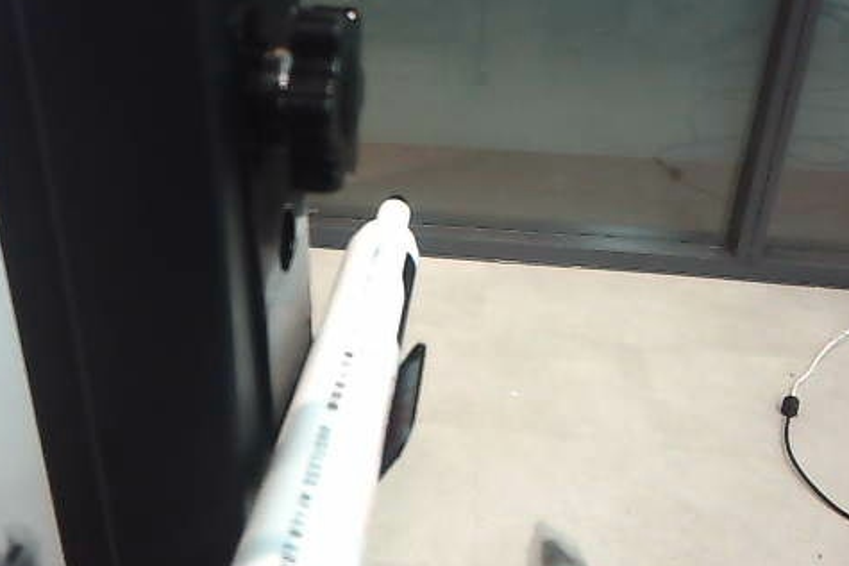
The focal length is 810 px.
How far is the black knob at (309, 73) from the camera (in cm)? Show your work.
Real span ~ 2.1 cm
Edge pixels: (309, 8), (309, 190)
Span in pixels = 190 - 8 = 182 px
Depth = focal length * real span / span in pixels = 810 * 2.1 / 182 = 9.3 cm
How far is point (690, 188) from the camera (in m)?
1.741
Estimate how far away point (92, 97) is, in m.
0.084
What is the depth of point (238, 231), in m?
0.094
